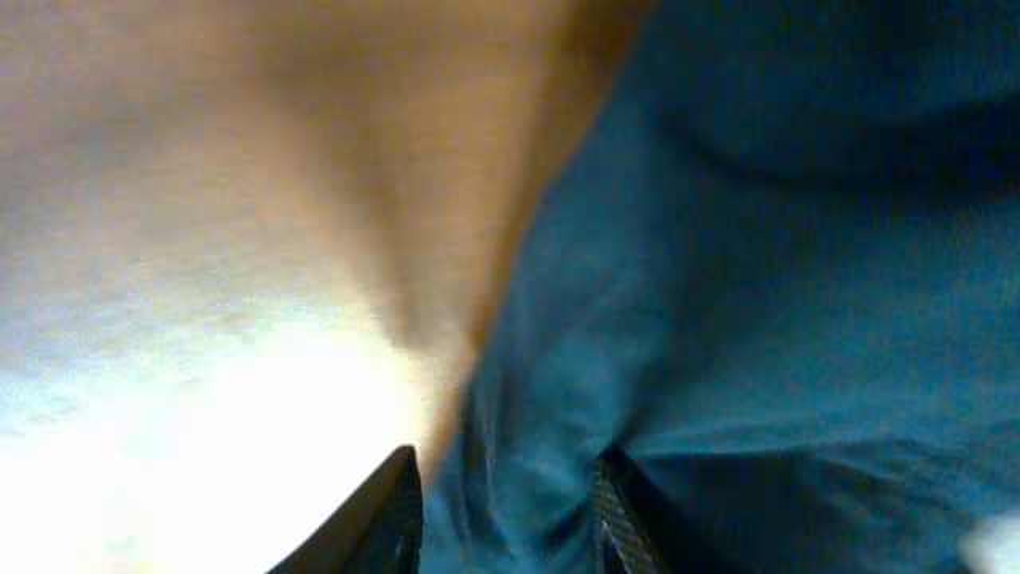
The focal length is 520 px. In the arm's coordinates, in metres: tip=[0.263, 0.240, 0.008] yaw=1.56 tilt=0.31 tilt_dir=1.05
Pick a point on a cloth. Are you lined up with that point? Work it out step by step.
Cloth: at (756, 329)
Spot straight below the gripper: (479, 389)
Gap right in the image ≈ 0.058 m
Gap up in the image ≈ 0.013 m
Image right, in the arm's axes = (cos(yaw), sin(yaw)) = (cos(1.56), sin(1.56)) = (0.011, 1.000)
Image up, in the arm's axes = (-sin(yaw), cos(yaw)) = (-1.000, 0.011)
Move = gap right × image right + gap up × image up = 0.058 × (0.011, 1.000) + 0.013 × (-1.000, 0.011) = (-0.012, 0.058) m
Target = tip + move = (0.263, 0.240) + (-0.012, 0.058) = (0.251, 0.298) m
Distance to move = √((-0.012)² + 0.058²) = 0.059 m
Lined up (within 0.02 m)? 0.059 ≥ 0.02, so no
